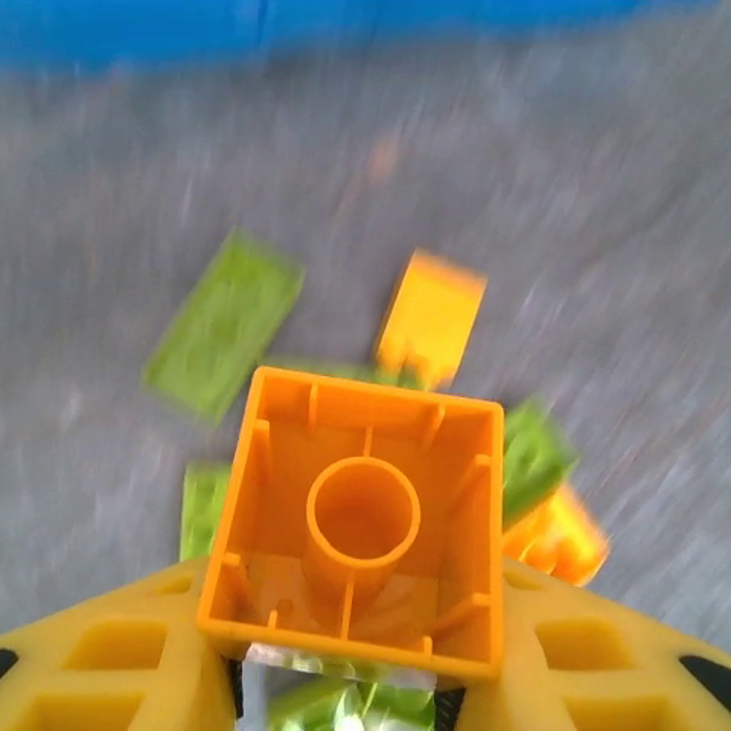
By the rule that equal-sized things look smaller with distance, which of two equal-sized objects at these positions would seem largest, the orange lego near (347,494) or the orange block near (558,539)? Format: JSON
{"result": "the orange lego"}

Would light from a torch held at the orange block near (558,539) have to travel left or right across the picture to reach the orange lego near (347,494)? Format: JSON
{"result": "left"}

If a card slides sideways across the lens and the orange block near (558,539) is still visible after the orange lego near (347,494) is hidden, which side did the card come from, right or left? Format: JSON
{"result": "left"}

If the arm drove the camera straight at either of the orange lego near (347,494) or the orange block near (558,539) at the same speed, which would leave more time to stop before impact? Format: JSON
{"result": "the orange block"}

